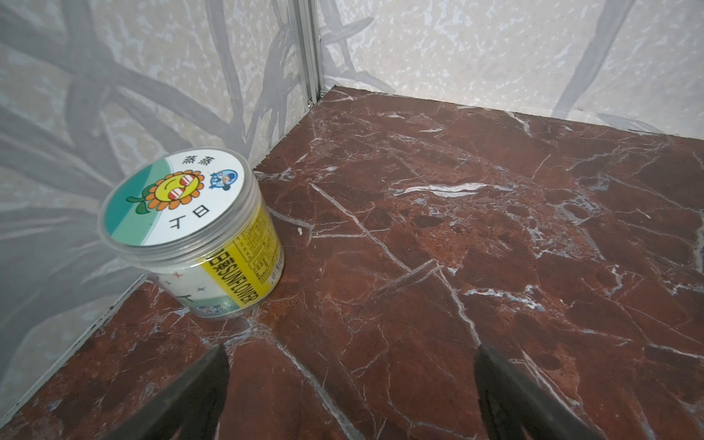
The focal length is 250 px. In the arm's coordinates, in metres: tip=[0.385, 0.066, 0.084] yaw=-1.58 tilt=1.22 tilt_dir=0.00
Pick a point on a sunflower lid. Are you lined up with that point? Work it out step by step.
Sunflower lid: pixel (179, 193)
Spot straight below the gripper: (354, 398)
Error right in the image: about -0.098 m
Error up in the image: about 0.078 m
Image right, in the arm's axes = (cos(yaw), sin(yaw)) = (cos(-1.58), sin(-1.58)) = (-0.009, -1.000)
Image up, in the arm's axes = (-sin(yaw), cos(yaw)) = (1.000, -0.009)
Move = error right * image right + error up * image up = -0.098 * (-0.009, -1.000) + 0.078 * (1.000, -0.009) = (0.079, 0.097) m
Goal = tip + move = (0.385, 0.066) + (0.079, 0.097) = (0.464, 0.163) m
Length of the move = sqrt(0.079^2 + 0.097^2) = 0.125 m
Lined up (within 0.02 m)? 0.125 >= 0.02, so no
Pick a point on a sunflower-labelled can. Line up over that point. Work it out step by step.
Sunflower-labelled can: pixel (184, 220)
Spot straight below the gripper: (354, 398)
Error right in the image: about -0.087 m
Error up in the image: about 0.059 m
Image right, in the arm's axes = (cos(yaw), sin(yaw)) = (cos(-1.58), sin(-1.58)) = (-0.009, -1.000)
Image up, in the arm's axes = (-sin(yaw), cos(yaw)) = (1.000, -0.009)
Move = error right * image right + error up * image up = -0.087 * (-0.009, -1.000) + 0.059 * (1.000, -0.009) = (0.060, 0.086) m
Goal = tip + move = (0.385, 0.066) + (0.060, 0.086) = (0.445, 0.152) m
Length of the move = sqrt(0.060^2 + 0.086^2) = 0.105 m
Already lined up (within 0.02 m)? 0.105 >= 0.02, so no
